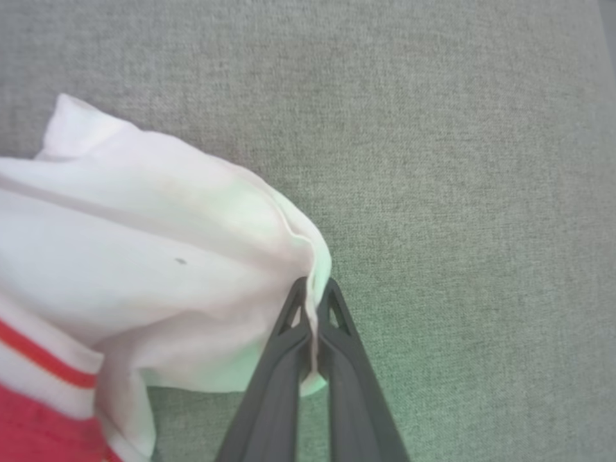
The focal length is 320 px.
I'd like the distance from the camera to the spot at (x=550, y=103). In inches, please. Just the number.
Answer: 6.6
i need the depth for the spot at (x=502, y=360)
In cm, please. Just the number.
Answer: 14.5
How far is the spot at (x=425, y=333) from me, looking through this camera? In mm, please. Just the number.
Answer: 136
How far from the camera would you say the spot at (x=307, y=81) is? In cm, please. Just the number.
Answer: 13.5
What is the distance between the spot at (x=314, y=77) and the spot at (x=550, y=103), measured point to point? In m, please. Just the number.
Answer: 0.132
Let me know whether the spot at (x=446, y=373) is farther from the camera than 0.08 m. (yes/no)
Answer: yes
